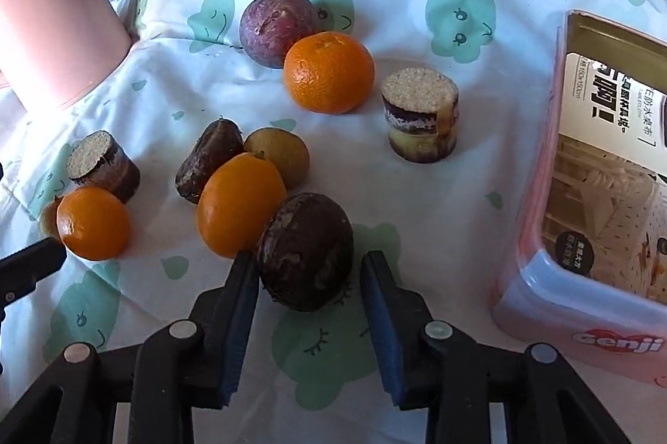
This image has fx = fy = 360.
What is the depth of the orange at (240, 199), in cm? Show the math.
True size ≈ 3.9 cm
Edges: (209, 248), (266, 160)
Apparent size = √((266 - 209)² + (248 - 160)²) = 105 px
Depth = focal length · true size / apparent size = 360 · 3.9 / 105 = 13.4 cm
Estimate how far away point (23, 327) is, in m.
0.13
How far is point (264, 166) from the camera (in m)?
0.14
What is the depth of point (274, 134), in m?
0.15
